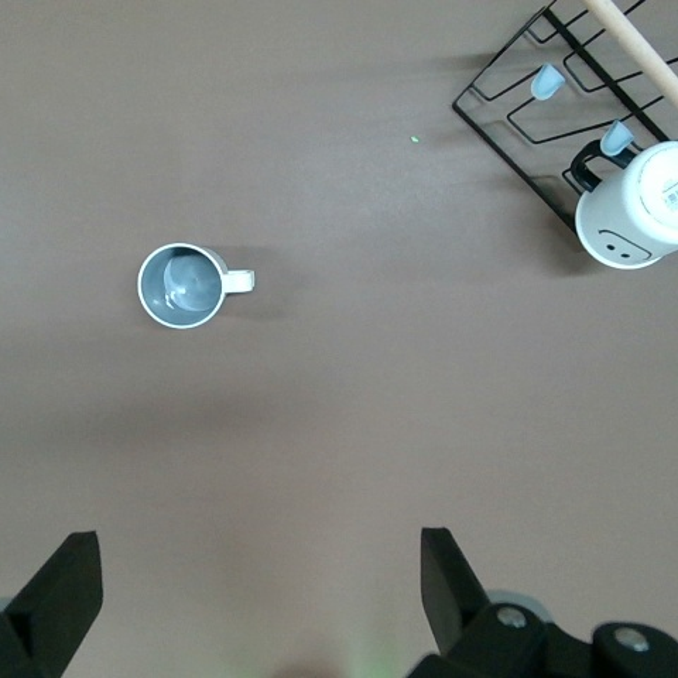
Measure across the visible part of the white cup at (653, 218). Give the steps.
True size ≈ 10.4 cm
Opposite edges: (653, 146), (653, 263)
Size in pixels = 263 − 146 = 117 px
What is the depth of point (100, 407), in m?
0.645
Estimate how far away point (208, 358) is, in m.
0.632
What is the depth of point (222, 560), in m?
0.679
